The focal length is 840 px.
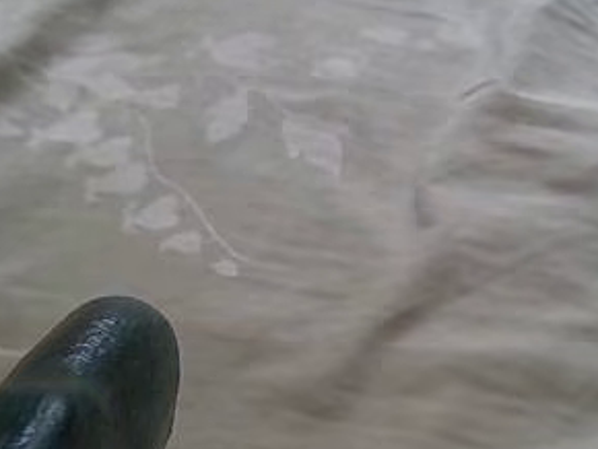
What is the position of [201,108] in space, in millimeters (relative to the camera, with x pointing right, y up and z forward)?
(-48, 56, 425)

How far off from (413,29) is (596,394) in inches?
9.70

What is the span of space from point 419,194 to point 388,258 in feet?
0.135

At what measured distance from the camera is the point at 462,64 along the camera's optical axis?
444mm

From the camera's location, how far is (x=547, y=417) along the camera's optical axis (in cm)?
29.3

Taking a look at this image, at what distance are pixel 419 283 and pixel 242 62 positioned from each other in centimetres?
17.3

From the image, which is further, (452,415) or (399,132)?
(399,132)

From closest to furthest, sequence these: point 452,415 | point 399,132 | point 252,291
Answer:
point 452,415
point 252,291
point 399,132

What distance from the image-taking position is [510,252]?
34.9 centimetres

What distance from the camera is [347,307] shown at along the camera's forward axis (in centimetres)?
33.4

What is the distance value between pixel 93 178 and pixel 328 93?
0.403ft

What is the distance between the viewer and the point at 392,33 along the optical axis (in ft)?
1.533

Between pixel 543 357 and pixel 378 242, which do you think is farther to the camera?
pixel 378 242

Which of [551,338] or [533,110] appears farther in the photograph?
[533,110]

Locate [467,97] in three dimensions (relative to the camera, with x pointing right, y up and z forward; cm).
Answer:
(8.5, 6.4, 42.4)

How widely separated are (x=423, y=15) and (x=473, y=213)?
16.0cm

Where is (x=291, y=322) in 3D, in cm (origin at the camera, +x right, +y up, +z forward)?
(-0.3, -3.9, 33.0)

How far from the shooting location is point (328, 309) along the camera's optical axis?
0.334 m

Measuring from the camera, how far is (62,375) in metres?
0.081

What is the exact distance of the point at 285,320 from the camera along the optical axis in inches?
13.04

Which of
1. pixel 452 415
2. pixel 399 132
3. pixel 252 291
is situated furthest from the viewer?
pixel 399 132

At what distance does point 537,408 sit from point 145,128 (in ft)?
0.752

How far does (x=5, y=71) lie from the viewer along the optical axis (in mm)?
449
